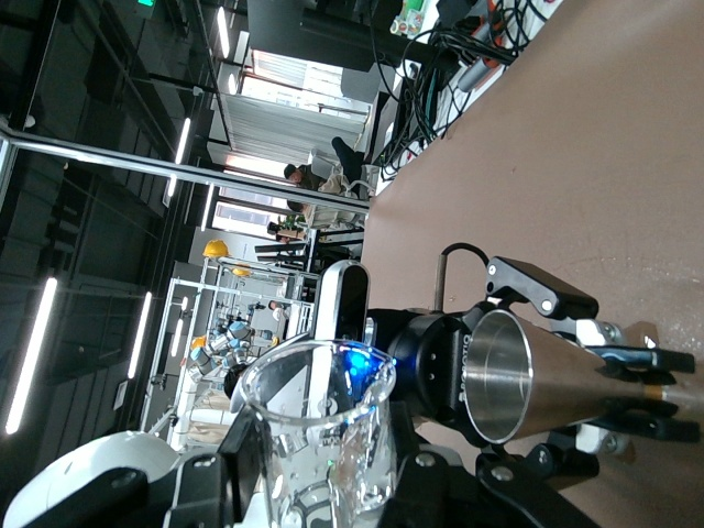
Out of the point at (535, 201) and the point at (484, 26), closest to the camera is the point at (535, 201).
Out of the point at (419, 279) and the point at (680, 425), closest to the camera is the point at (680, 425).
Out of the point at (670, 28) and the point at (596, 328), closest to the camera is the point at (596, 328).
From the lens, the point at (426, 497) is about 9.5cm away.
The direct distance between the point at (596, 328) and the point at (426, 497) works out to 13.8cm.
